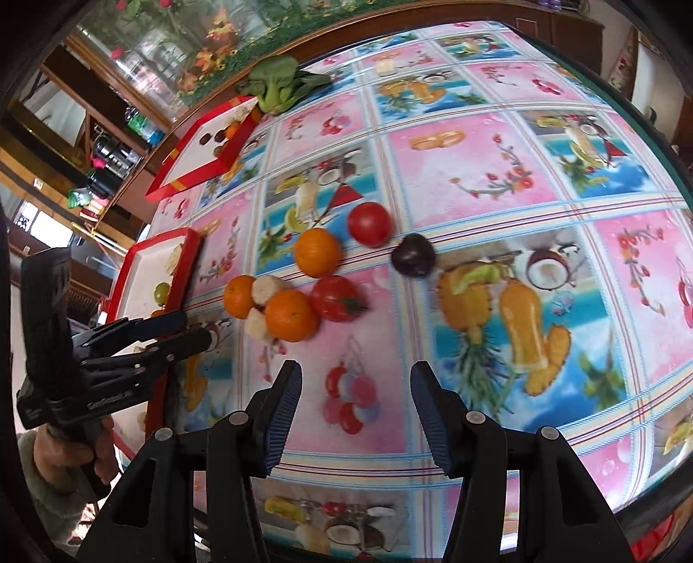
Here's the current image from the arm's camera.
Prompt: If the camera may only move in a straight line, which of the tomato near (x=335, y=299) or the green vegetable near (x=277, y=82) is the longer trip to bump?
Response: the green vegetable

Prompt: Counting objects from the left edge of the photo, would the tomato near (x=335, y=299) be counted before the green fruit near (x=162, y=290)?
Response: no

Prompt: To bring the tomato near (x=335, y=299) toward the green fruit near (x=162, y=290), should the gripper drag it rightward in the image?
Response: no

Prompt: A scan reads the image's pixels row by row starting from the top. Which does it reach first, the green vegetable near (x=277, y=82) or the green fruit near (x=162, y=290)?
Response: the green vegetable

